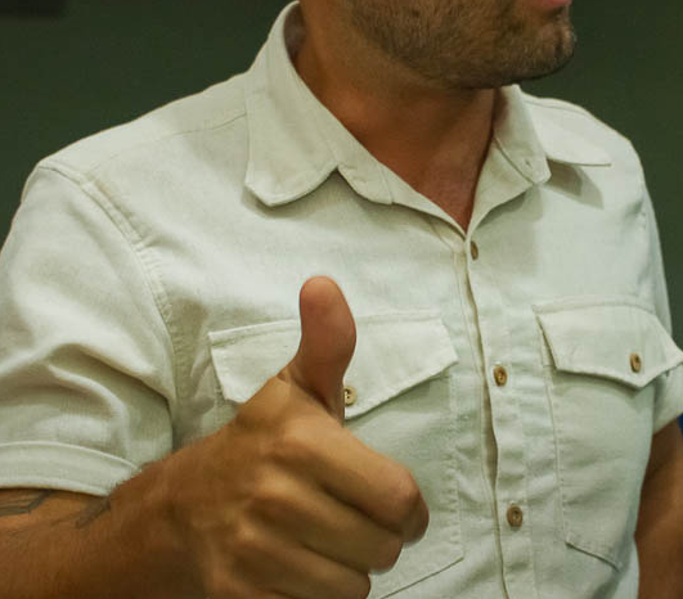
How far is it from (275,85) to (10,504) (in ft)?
1.55

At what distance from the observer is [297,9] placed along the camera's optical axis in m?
1.47

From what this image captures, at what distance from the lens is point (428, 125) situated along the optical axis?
4.42 ft

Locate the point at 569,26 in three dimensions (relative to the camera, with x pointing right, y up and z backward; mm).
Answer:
(210, 253, -1273)

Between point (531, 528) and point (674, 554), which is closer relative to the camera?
point (531, 528)

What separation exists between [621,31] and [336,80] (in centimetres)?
412

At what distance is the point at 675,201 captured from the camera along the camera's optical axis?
496 cm

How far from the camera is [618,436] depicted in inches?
52.1

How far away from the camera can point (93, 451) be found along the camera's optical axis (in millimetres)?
1113

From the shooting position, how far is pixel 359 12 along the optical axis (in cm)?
131

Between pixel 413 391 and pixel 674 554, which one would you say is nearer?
pixel 413 391

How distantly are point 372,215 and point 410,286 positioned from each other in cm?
8

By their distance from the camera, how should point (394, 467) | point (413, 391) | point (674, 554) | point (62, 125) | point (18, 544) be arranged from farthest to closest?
point (62, 125), point (674, 554), point (413, 391), point (18, 544), point (394, 467)

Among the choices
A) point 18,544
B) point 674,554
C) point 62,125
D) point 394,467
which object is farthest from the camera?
point 62,125

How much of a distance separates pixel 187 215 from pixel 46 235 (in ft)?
0.40

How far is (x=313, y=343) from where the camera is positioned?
81cm

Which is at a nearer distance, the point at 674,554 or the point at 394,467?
the point at 394,467

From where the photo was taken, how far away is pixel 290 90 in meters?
1.33

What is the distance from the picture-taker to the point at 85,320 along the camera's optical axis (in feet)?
3.77

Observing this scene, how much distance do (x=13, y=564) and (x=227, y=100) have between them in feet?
1.66

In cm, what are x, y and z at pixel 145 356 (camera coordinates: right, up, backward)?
(-16, -5, -117)

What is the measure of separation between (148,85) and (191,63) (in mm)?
211

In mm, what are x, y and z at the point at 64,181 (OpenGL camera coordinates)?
(-234, 101, -1207)
